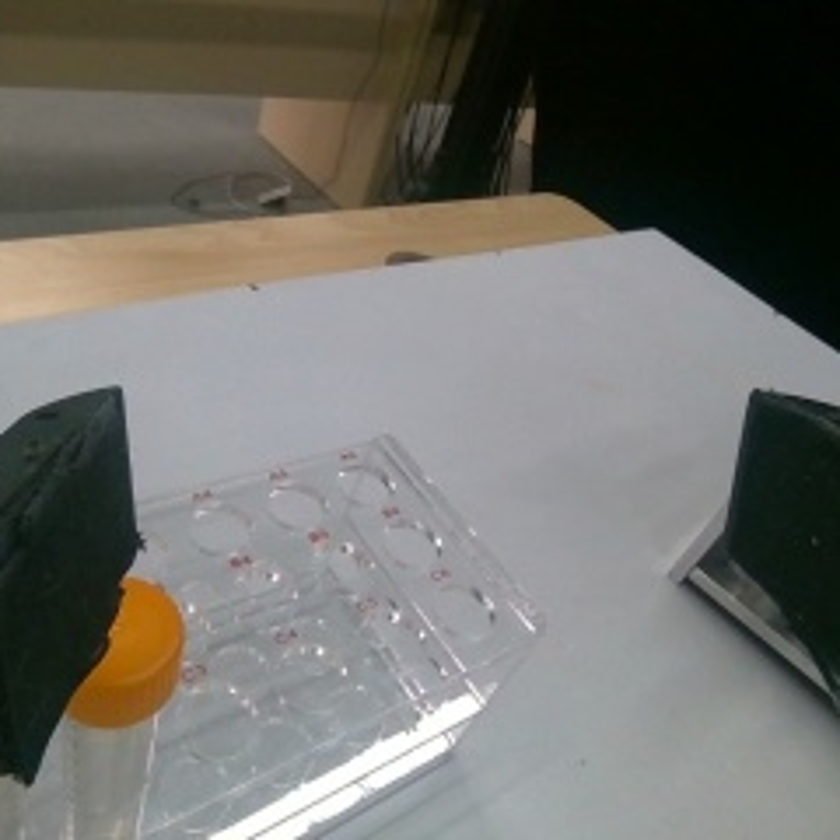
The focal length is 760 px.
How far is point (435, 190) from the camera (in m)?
1.618
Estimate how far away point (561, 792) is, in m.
0.247
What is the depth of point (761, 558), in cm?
9.5
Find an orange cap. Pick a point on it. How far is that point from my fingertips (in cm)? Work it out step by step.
Where the fingertips would meet: pixel (420, 433), depth ≈ 11.2 cm
Orange cap: pixel (124, 691), depth ≈ 11.3 cm
Ahead = object depth - fingertip depth = 11.3 - 11.2 = 0.1 cm
Right of the fingertips ≈ -4.4 cm
Down from the fingertips ≈ 3.8 cm
Straight-line distance = √(ahead² + right² + down²) = √(0.1² + (-4.4)² + 3.8²) = 5.8 cm
